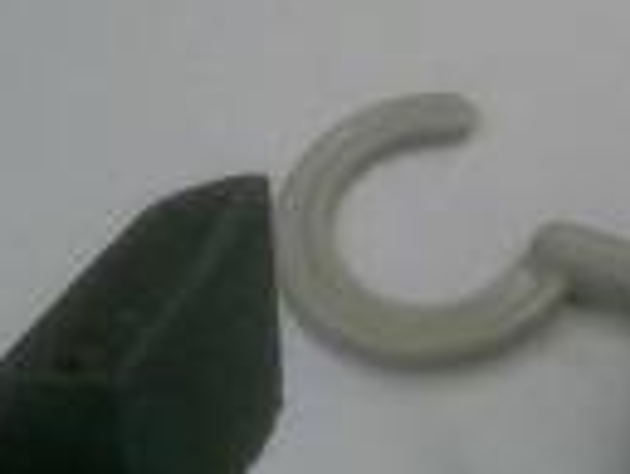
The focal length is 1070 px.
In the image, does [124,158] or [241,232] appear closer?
[241,232]

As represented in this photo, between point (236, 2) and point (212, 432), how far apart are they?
0.186 m

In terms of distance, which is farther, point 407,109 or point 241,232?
point 407,109

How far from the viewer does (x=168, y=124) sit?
0.242m

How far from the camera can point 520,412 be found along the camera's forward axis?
19.3 centimetres

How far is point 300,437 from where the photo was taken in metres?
0.199

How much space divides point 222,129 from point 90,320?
6.37 inches

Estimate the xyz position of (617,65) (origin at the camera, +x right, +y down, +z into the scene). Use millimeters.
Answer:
(69, -39, 233)

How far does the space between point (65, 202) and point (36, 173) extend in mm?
11

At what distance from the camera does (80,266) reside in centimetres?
22.6

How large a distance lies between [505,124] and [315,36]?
0.051m

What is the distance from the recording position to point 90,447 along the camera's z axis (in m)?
0.074

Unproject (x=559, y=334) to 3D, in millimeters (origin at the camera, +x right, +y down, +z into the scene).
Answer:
(47, 19, 200)

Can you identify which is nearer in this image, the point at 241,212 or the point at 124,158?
the point at 241,212

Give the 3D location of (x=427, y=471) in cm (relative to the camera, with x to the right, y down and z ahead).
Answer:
(2.1, 4.2, 19.1)

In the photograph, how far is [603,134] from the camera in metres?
0.223

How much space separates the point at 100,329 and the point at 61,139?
0.564 feet

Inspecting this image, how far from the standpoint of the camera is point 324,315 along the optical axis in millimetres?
206

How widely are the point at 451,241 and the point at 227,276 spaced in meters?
0.128

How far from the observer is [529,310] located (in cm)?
19.7

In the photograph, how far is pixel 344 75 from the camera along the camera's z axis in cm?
24.3
